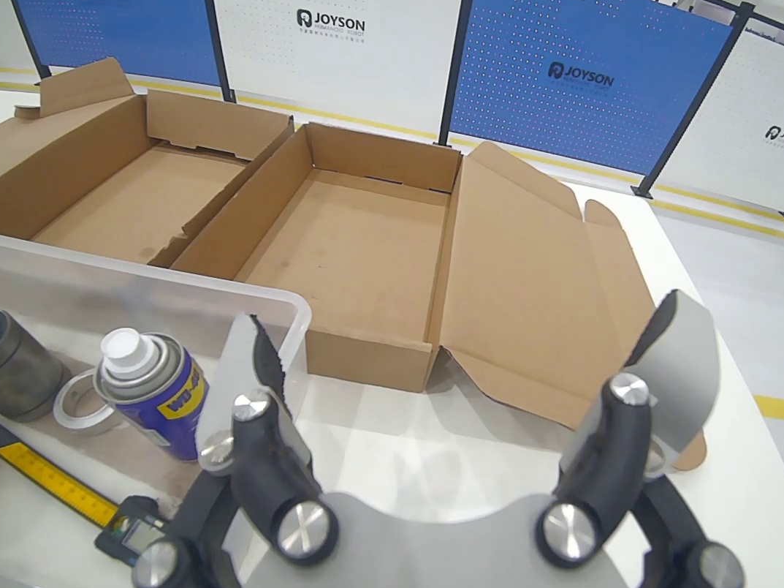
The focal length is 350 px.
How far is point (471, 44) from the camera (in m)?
1.97
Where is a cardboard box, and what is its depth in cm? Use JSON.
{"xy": [410, 249], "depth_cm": 41.4}
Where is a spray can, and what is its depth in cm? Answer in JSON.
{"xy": [147, 375], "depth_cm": 16.8}
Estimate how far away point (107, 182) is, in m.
0.41
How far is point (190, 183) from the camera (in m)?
0.43
